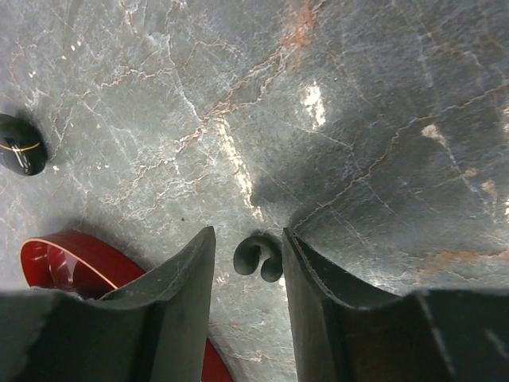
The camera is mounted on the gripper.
<question>Tell me the distance from the viewpoint to the tiny black bean-shaped earbud at column 248, row 252. Use a full sentence.</question>
<answer>The tiny black bean-shaped earbud at column 248, row 252 is at a depth of 0.159 metres.</answer>
